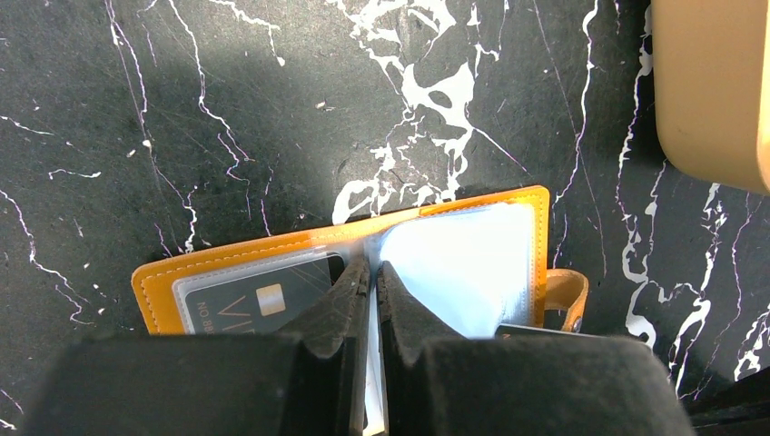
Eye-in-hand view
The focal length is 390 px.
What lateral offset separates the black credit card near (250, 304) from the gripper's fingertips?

4.3 cm left, more or less.

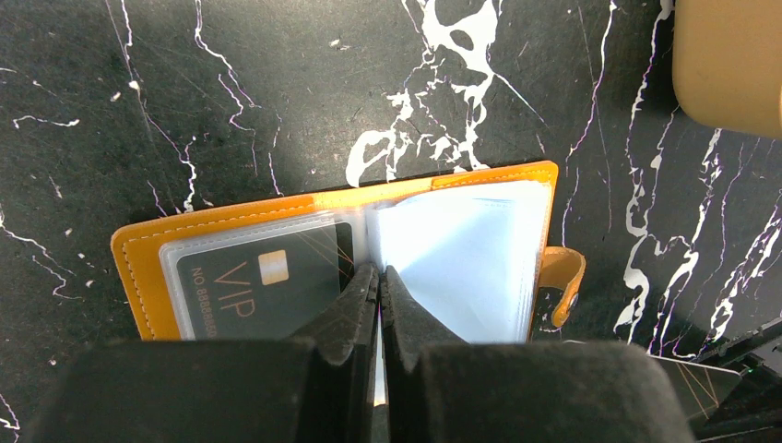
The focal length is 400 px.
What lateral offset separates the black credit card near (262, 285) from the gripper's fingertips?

3.7 cm left, more or less.

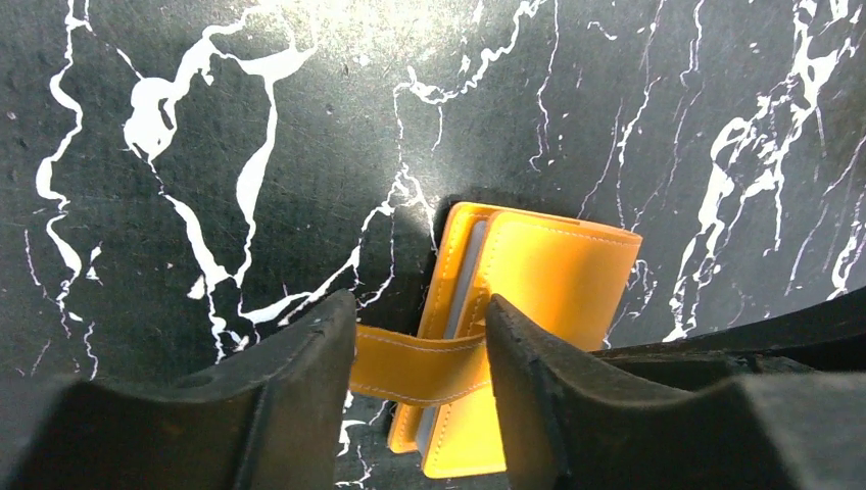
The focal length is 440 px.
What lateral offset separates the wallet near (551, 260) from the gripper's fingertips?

4.6 cm right, more or less.

